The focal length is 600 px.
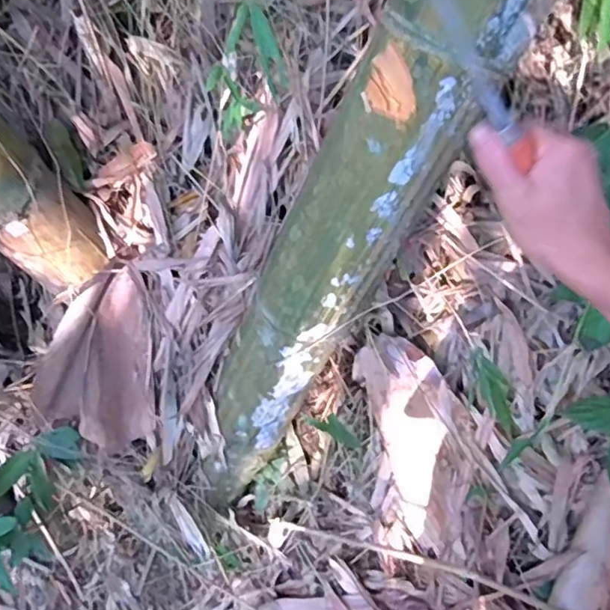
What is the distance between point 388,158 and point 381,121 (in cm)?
3.9

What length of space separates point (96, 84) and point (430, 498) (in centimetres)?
89.8

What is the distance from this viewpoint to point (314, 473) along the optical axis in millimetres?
1101

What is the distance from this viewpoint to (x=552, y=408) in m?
0.973

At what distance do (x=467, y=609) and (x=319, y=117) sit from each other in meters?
0.787

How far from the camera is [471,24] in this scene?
51.0 cm

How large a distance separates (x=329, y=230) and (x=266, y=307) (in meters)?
0.168

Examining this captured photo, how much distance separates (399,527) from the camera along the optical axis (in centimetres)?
103.8

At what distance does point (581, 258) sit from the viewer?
421 millimetres

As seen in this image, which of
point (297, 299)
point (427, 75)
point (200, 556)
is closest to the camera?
point (427, 75)

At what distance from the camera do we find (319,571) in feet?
3.525

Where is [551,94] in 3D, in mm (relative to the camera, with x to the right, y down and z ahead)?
(405, -345, 982)

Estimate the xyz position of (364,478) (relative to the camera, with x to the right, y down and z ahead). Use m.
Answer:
(0.108, 0.313, 1.082)

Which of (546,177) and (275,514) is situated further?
(275,514)

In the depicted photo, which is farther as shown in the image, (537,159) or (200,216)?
(200,216)

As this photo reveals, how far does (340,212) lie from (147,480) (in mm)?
599

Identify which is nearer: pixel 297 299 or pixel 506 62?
pixel 506 62

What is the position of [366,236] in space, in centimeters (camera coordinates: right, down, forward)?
(6.8, -7.7, 66.7)

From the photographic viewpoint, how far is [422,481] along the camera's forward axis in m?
1.008

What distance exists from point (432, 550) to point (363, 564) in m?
0.130

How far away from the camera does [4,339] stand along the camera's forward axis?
3.711ft

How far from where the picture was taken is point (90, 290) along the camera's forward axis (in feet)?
3.067

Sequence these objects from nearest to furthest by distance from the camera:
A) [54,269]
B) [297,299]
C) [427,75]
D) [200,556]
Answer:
[427,75] < [297,299] < [54,269] < [200,556]
